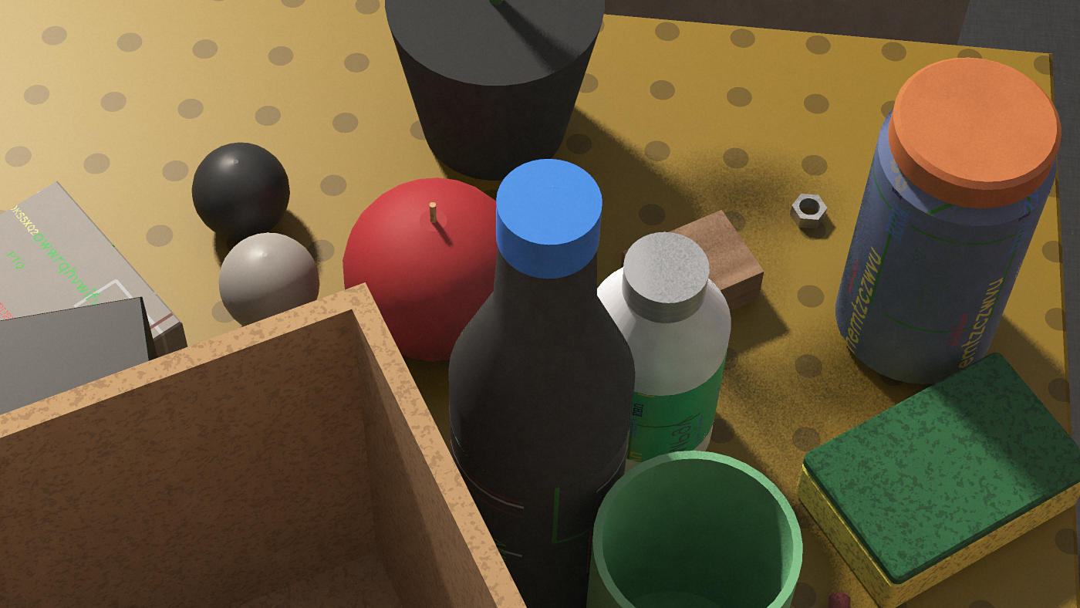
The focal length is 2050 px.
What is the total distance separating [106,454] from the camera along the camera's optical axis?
63.6 centimetres

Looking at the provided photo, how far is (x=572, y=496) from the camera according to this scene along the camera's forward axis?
2.193 feet

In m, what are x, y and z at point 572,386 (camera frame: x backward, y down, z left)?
(-0.627, 0.025, -0.010)

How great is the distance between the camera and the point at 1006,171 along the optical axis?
71.0cm

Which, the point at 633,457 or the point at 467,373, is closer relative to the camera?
the point at 467,373

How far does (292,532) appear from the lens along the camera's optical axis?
0.730m

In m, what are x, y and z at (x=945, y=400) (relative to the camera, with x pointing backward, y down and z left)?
(-0.781, 0.037, -0.155)

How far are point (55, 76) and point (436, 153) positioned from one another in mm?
173

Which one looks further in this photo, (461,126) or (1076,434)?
(1076,434)

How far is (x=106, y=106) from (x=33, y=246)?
0.096 meters

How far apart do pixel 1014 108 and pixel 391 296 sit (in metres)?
0.238

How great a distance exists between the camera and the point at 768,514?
2.236ft

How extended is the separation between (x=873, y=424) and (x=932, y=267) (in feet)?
0.221

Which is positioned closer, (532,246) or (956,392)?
(532,246)

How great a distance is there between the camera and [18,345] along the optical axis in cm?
70.4

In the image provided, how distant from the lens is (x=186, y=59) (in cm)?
90.3

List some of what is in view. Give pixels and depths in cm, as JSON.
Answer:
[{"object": "ball", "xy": [241, 190], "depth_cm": 82.0}, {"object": "bottle", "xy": [669, 342], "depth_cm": 72.3}]

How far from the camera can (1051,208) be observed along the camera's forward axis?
0.868 meters
